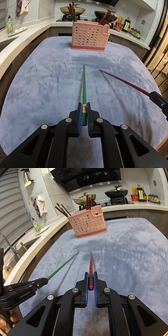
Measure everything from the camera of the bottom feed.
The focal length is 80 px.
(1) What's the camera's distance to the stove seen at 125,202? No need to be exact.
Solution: ~750 mm
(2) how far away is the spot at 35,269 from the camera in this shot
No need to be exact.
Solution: ~392 mm
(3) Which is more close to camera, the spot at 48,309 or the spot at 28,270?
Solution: the spot at 48,309
